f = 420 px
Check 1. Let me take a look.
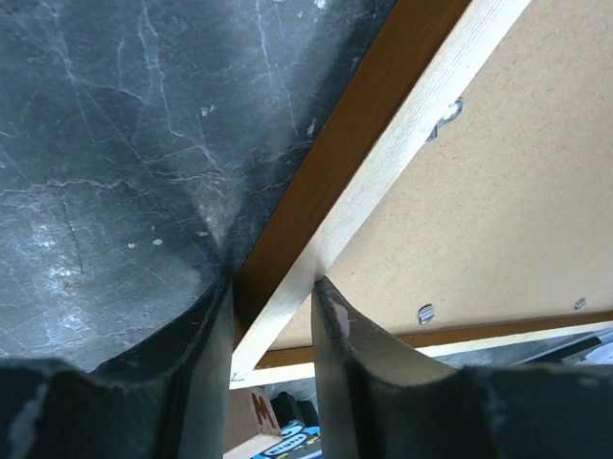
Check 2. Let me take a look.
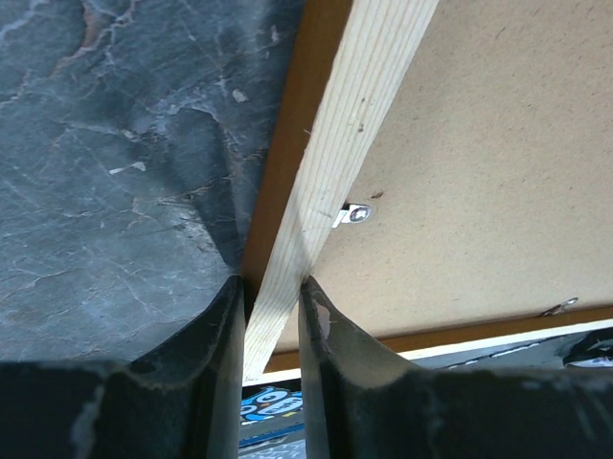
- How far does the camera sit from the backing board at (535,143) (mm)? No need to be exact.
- 128 mm
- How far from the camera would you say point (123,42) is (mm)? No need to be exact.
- 77 mm
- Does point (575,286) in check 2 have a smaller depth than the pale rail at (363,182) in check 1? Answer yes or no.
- No
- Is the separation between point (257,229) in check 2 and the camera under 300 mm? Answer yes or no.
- Yes
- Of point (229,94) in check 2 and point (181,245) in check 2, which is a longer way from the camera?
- Point (181,245) in check 2
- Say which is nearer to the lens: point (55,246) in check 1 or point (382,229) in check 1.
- Point (55,246) in check 1
